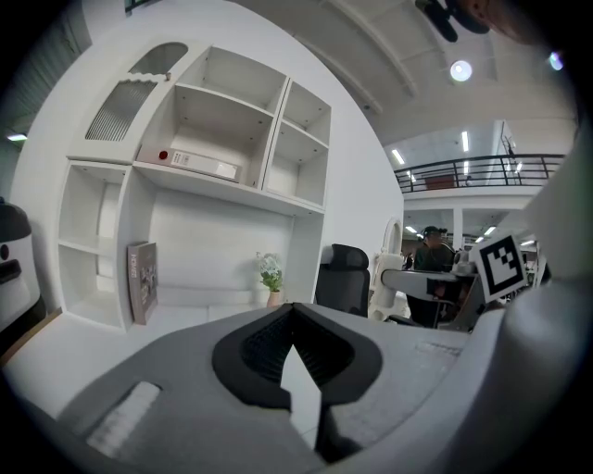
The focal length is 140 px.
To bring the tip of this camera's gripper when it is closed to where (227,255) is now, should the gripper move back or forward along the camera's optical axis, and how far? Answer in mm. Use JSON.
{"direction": "forward", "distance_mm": 511}

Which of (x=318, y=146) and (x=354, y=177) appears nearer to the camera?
(x=318, y=146)

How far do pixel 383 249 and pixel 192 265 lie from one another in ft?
5.802

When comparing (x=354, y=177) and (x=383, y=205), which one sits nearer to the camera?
(x=354, y=177)

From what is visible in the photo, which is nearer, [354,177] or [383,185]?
[354,177]

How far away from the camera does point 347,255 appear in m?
0.926

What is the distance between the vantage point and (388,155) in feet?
14.095

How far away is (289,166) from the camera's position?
0.770m

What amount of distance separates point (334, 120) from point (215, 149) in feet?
3.349

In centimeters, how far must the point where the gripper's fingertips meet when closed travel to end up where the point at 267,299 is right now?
69.2

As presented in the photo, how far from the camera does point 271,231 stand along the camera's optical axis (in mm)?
731

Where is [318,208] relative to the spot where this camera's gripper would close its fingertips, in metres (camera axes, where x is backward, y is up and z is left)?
(-0.471, 0.164, -0.091)

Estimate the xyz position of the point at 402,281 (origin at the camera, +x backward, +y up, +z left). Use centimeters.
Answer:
(-15.6, -6.4, -14.5)

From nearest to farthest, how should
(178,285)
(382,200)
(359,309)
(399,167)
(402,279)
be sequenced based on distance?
1. (402,279)
2. (178,285)
3. (359,309)
4. (382,200)
5. (399,167)

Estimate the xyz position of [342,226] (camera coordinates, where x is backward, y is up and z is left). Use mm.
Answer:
(-1046, 65, -367)

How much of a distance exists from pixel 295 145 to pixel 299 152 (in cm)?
5.7

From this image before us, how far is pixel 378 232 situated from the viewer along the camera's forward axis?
1423 mm

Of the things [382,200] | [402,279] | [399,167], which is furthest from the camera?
[399,167]

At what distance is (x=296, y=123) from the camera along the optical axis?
2.574ft

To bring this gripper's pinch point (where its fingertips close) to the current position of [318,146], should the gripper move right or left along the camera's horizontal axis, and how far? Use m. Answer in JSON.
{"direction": "right", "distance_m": 0.104}

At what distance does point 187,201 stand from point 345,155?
1168 millimetres

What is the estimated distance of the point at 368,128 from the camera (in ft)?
4.347

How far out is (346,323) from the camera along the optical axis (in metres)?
0.076

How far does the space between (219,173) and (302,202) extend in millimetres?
311

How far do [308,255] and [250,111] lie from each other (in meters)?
0.663

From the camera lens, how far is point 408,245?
215.78 inches

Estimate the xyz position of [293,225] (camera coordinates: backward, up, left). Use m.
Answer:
(-0.794, 0.054, 0.009)
